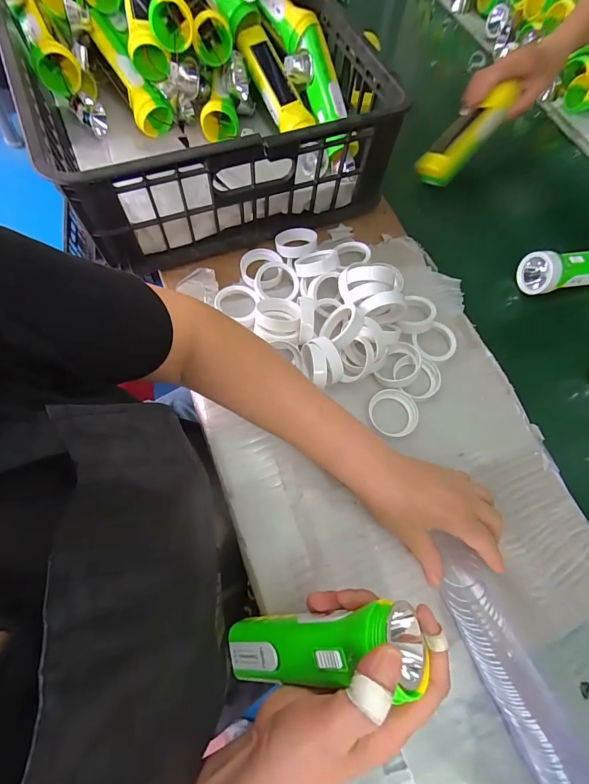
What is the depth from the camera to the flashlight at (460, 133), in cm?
49.4
